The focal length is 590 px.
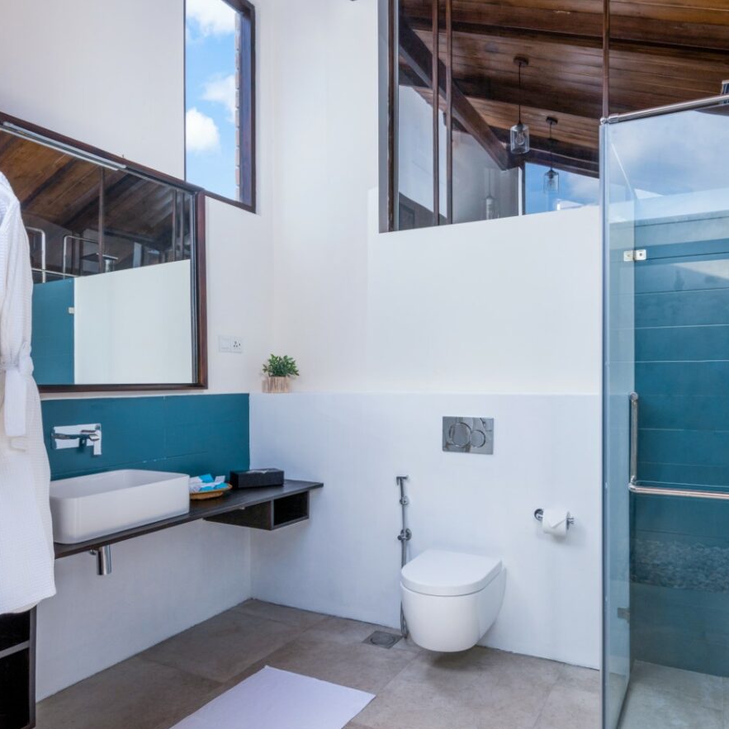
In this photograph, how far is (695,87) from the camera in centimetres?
282

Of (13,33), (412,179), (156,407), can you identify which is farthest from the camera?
(412,179)

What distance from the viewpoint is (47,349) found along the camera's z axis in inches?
93.5

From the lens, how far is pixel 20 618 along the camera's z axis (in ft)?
6.42

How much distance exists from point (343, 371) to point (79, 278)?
55.4 inches

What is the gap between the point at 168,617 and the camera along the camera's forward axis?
2.87m

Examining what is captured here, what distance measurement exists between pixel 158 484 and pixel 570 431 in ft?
5.72

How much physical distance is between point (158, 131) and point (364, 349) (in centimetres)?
149

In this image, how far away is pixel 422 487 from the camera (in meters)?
2.90

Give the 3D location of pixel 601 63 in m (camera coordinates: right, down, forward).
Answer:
(1.14, -1.45, 2.86)

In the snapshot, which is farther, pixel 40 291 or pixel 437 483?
pixel 437 483

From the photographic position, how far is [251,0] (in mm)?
3547

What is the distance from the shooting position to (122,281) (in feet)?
8.91

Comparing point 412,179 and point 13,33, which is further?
point 412,179

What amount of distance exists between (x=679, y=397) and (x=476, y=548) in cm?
112

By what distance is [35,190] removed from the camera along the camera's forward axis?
2.37 metres

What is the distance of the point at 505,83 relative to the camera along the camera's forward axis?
334cm

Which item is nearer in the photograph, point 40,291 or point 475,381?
point 40,291

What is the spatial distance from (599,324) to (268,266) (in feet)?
6.34

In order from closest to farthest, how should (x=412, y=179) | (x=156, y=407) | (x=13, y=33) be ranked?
(x=13, y=33) < (x=156, y=407) < (x=412, y=179)

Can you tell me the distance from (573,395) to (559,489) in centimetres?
43

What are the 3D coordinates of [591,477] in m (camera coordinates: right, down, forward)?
(0.99, 0.49, 2.52)

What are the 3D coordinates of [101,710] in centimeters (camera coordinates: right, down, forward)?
(-100, 133, 224)
